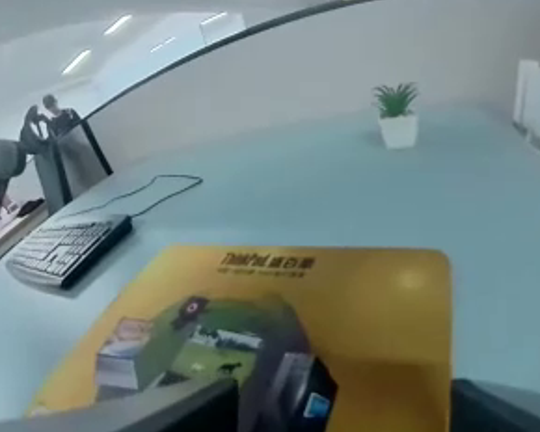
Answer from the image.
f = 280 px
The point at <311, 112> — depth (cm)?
Around 69.9 cm
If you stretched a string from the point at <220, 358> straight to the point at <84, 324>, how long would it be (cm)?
Around 18.4 cm
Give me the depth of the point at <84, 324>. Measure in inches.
Around 10.2 in
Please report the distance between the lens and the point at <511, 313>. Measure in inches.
Around 4.5 in
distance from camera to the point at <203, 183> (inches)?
Around 19.7 in
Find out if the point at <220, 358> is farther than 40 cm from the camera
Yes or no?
No
